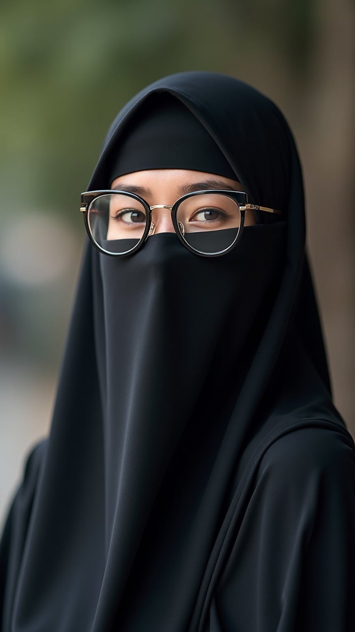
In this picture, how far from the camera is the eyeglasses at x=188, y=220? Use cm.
73.1 cm

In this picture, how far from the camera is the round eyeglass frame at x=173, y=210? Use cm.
72.0 cm

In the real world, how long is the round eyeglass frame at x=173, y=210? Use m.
0.157 m

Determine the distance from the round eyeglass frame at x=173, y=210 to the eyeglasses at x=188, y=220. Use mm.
17 mm

